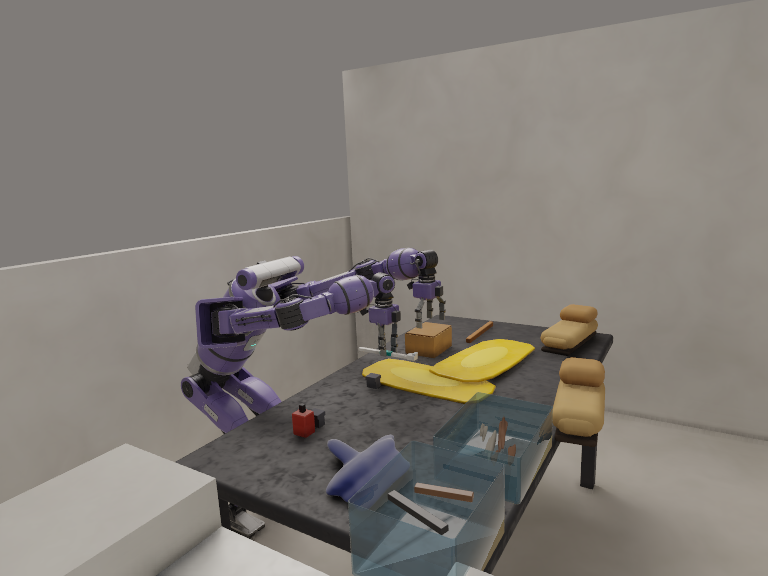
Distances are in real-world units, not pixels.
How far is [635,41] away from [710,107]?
20.67 inches

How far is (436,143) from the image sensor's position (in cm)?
347.4

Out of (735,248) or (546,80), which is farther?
(546,80)

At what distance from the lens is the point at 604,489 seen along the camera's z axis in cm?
246.0

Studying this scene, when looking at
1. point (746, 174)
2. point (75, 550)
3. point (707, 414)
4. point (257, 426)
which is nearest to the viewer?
point (75, 550)

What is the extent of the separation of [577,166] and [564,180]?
0.11 m

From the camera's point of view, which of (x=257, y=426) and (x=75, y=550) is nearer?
(x=75, y=550)

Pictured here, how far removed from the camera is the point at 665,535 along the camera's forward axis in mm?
2139

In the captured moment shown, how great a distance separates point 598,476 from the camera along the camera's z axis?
8.416ft

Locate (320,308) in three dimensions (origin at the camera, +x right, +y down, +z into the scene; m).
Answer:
(-0.210, 0.068, 1.708)

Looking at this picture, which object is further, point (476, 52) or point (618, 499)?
point (476, 52)

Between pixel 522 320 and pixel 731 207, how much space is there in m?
1.31

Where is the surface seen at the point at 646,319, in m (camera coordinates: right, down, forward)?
(1.531, 0.184, 3.016)

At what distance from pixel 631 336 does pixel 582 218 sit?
0.76 meters

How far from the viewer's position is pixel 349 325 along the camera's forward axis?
411.9 centimetres

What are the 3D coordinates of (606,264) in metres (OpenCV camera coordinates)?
(1.321, -0.139, 3.069)

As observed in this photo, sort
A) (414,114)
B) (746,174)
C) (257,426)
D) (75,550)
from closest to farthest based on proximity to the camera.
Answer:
1. (75,550)
2. (257,426)
3. (746,174)
4. (414,114)

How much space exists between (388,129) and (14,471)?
9.392 feet

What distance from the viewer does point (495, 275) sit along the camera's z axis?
3.44 meters

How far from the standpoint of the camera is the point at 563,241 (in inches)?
124.87

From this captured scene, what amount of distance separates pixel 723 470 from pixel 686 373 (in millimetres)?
574

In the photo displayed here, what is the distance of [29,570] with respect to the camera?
0.59m

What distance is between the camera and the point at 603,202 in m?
3.01
